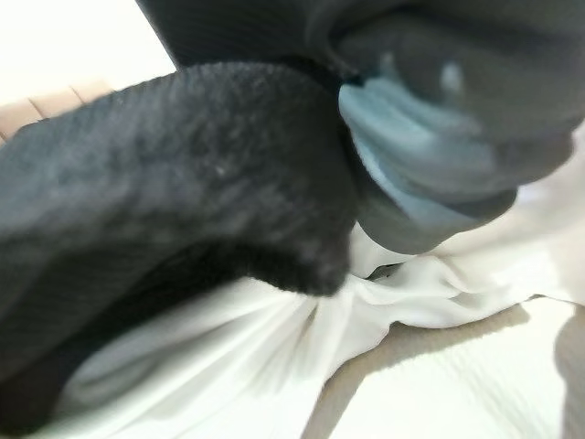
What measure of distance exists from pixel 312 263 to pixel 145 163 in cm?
4.4

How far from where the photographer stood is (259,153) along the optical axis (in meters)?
0.063

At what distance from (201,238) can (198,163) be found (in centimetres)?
1.7

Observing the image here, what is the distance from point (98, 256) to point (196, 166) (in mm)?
30

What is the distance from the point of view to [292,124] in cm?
6.6

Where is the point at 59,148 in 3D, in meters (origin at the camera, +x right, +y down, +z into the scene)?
(-0.054, -0.020, 0.065)

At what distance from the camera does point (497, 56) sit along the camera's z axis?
0.169 ft

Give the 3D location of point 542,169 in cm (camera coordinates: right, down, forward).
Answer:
(6.1, -1.7, 7.2)

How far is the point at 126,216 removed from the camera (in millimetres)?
61

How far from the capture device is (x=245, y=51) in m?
0.068

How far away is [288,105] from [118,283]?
0.189 ft

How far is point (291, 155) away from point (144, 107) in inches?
1.36

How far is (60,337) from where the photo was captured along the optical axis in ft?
0.223

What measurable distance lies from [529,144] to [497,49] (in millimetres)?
27

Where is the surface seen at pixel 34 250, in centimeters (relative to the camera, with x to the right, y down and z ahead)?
(-5.4, 0.3, 5.9)

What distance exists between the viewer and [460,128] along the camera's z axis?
6.2cm

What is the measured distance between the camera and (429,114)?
0.062m

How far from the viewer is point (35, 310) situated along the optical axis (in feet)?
0.205
